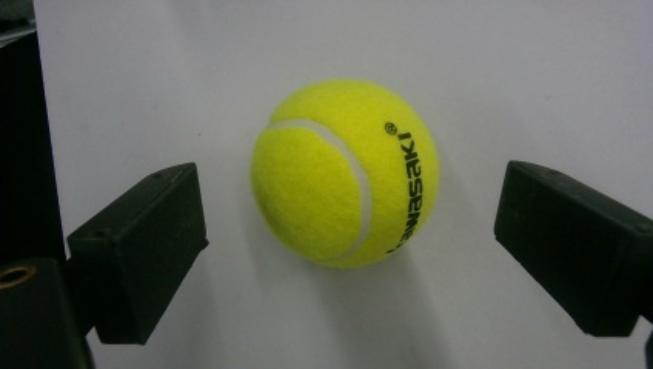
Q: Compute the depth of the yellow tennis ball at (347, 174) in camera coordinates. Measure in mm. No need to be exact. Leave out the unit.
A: 94
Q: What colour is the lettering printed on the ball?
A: The lettering on the ball is black.
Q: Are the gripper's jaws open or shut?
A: Open
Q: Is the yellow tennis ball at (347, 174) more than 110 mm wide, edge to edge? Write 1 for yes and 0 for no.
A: 0
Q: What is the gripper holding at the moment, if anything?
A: Nothing
